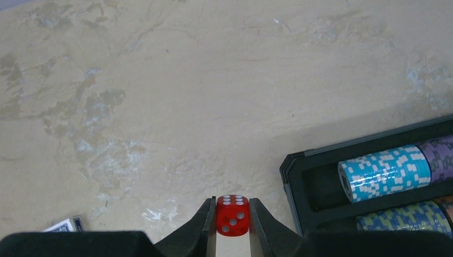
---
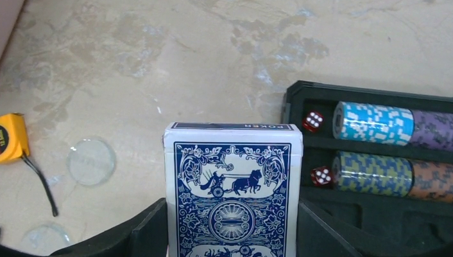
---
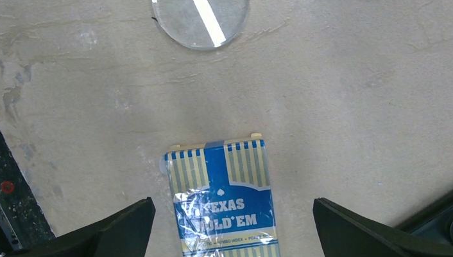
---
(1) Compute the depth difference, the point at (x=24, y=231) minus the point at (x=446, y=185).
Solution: approximately 3.3 centimeters
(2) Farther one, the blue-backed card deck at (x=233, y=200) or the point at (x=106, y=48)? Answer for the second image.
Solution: the point at (x=106, y=48)
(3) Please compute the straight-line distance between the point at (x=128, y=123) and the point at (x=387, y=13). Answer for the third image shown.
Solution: approximately 19.5 centimeters
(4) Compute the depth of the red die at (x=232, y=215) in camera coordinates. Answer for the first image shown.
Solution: approximately 12.7 centimeters
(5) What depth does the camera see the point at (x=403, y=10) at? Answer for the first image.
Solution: approximately 32.1 centimeters
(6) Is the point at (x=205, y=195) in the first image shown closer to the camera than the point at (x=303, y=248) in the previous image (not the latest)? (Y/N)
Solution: N
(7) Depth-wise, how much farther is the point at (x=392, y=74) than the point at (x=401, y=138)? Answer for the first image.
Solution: approximately 6.0 centimeters
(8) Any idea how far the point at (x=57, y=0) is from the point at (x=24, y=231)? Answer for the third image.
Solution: approximately 18.1 centimeters
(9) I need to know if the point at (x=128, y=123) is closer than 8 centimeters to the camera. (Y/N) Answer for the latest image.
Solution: N
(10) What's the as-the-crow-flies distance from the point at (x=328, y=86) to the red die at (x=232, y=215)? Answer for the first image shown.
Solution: approximately 24.7 centimeters
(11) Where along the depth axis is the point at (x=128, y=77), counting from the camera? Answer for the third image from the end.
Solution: approximately 37.9 centimeters
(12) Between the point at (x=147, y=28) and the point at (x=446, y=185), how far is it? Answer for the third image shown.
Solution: approximately 24.3 centimeters
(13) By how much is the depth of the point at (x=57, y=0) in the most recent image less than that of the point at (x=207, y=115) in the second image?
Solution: 15.9 centimeters
